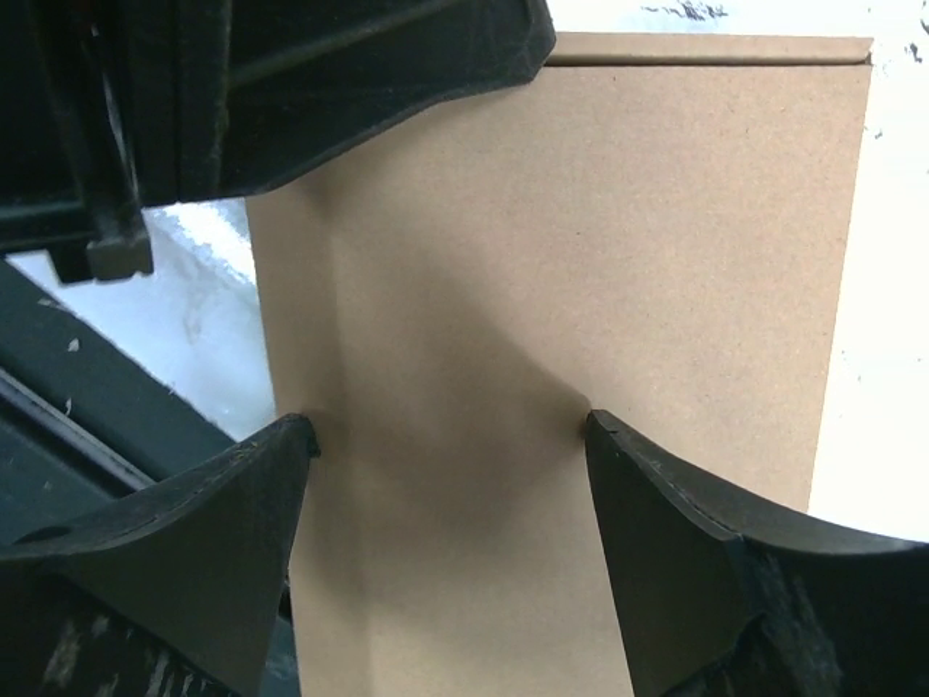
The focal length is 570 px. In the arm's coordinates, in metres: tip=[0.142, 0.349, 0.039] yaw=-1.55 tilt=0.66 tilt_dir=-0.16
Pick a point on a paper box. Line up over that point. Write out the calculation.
Paper box: at (611, 235)
Going straight down, the gripper lands at: (444, 424)
Gap right in the picture ≈ 0.041 m
Gap up in the picture ≈ 0.049 m
Picture right, in the arm's axes = (cos(yaw), sin(yaw)) = (cos(-1.55), sin(-1.55)) = (0.021, -1.000)
Picture up, in the arm's axes = (-sin(yaw), cos(yaw)) = (1.000, 0.021)
Move = gap right × picture right + gap up × picture up = 0.041 × (0.021, -1.000) + 0.049 × (1.000, 0.021) = (0.050, -0.040) m
New position = tip + move = (0.142, 0.349) + (0.050, -0.040) = (0.192, 0.309) m
Distance to move = √(0.050² + (-0.040)²) = 0.064 m
Lined up before moving (within 0.02 m)? 0.064 ≥ 0.02, so no
